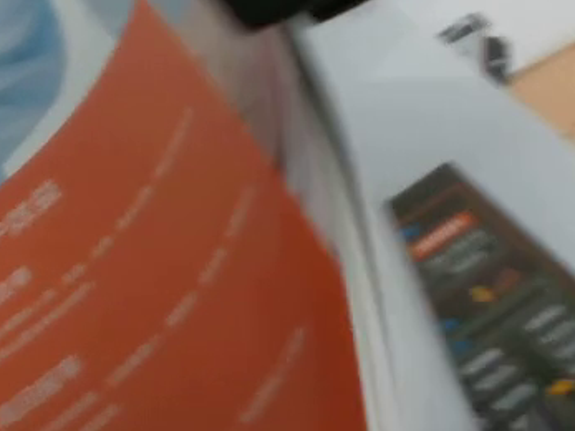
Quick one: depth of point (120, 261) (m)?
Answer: About 0.246 metres.
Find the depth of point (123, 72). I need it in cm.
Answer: Close to 28.1 centimetres.
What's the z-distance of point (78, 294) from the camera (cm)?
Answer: Around 24.3 centimetres.
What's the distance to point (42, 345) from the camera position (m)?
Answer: 0.236 metres.
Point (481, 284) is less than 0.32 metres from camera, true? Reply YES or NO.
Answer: YES
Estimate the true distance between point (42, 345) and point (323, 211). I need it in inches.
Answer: Straight line: 2.9 inches.
